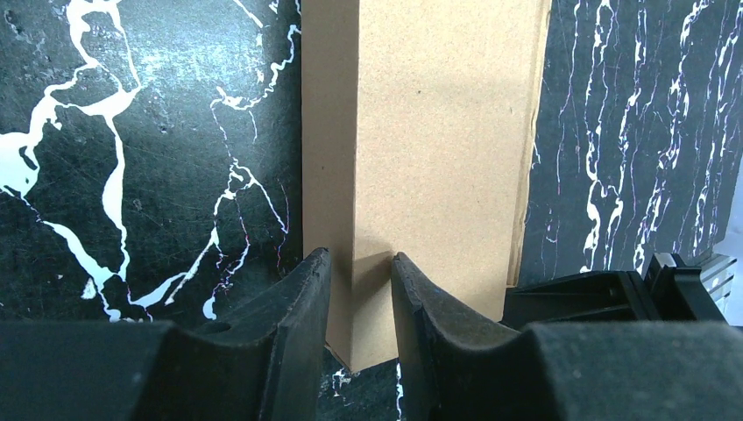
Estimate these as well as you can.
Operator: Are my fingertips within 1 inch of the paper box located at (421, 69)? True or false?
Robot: false
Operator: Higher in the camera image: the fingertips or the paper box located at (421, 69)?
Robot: the paper box located at (421, 69)
